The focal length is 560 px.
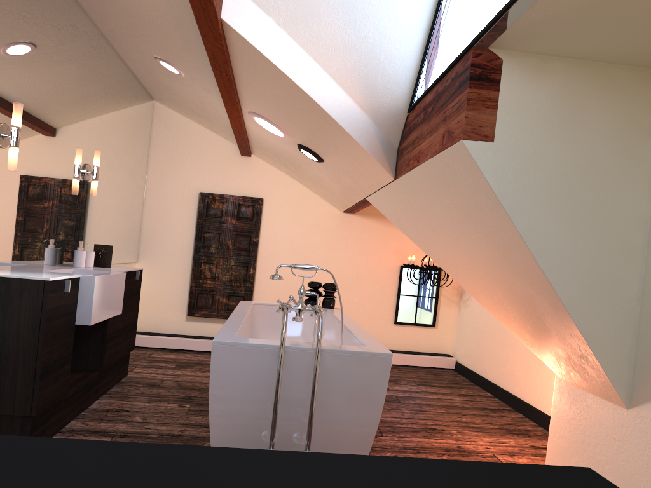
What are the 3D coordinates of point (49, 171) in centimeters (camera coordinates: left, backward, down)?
(164, -336, -56)

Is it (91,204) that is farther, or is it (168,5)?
(91,204)

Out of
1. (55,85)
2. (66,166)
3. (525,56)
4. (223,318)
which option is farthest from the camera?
(223,318)

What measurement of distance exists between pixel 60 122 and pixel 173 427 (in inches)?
77.3

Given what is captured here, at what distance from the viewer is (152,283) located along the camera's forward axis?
19.0 feet

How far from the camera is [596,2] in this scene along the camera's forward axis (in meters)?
1.76

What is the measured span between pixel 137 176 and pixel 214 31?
311 centimetres

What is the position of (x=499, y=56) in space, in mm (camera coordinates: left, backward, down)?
(-676, -2191, -816)

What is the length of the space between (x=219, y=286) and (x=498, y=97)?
4097 millimetres

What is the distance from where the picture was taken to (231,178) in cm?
585

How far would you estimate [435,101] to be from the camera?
2.65 metres

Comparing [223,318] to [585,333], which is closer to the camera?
[585,333]

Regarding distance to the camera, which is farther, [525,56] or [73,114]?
[73,114]

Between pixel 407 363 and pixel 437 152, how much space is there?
366cm

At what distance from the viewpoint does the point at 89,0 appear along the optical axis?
3.40m

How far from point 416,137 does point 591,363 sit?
140cm

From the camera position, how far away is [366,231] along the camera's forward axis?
597cm

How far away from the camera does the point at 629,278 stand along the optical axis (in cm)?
223

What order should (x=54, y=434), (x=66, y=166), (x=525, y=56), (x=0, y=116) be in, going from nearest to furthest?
(x=525, y=56), (x=0, y=116), (x=54, y=434), (x=66, y=166)

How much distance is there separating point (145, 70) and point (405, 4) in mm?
2583

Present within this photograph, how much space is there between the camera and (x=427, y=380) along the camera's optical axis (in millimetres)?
5263

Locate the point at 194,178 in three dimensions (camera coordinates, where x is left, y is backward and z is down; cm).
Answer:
(135, -581, -91)

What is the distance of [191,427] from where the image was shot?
3303mm
